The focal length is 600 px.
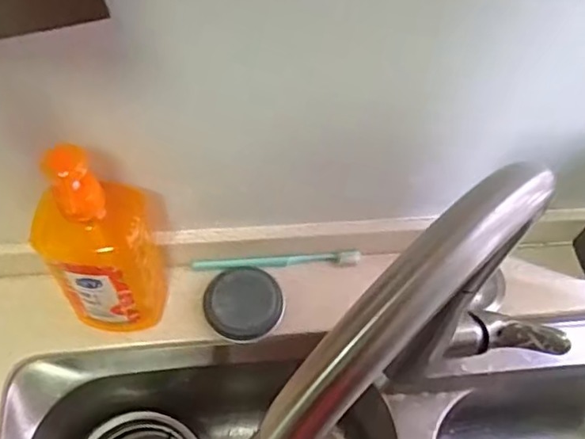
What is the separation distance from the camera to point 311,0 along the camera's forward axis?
73.1 centimetres

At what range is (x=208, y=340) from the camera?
610mm

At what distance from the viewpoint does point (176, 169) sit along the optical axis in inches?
27.89

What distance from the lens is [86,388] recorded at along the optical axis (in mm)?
662

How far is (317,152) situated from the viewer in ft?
2.545

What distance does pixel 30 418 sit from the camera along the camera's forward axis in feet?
1.941

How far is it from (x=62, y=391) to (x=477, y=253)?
504mm

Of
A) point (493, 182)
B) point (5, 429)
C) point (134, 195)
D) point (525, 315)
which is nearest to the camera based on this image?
point (493, 182)

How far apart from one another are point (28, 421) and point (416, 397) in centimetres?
39.8

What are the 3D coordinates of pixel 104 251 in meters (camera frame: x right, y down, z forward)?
(-0.163, 0.028, 0.517)

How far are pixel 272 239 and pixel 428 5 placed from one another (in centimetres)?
37.0

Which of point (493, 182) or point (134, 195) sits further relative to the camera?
point (134, 195)

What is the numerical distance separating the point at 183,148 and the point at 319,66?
0.204 meters

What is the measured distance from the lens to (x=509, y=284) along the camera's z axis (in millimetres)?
688

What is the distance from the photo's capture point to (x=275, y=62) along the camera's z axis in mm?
739

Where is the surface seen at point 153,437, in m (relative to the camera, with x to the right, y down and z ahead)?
(-0.157, 0.246, 0.673)

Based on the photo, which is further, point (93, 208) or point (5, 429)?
point (5, 429)

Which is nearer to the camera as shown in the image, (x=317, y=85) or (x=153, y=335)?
(x=153, y=335)

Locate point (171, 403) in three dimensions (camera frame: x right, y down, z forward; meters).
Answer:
(-0.141, 0.215, 0.696)

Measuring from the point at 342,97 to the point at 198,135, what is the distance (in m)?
0.195

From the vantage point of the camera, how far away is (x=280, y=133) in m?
0.764

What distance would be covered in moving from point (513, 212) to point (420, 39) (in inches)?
21.53

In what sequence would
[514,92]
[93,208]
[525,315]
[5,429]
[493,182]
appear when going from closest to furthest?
[493,182], [93,208], [5,429], [525,315], [514,92]
